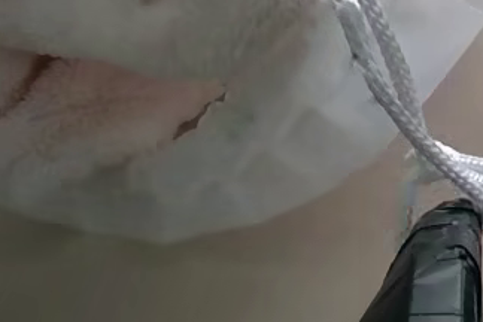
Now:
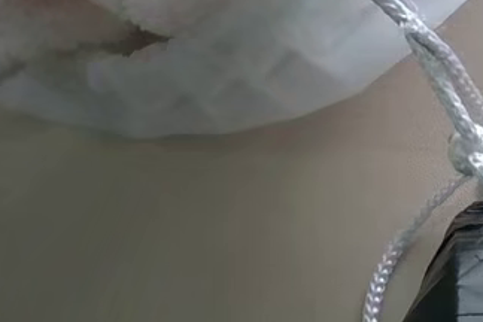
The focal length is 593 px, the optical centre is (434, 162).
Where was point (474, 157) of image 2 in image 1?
moved
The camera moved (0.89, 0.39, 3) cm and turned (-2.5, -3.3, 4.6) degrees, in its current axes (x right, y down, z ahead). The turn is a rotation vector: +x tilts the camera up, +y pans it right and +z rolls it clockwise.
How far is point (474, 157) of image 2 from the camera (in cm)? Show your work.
Match in image 1: it moved, so can't triangulate
Depth by eye ≈ 9.1 cm
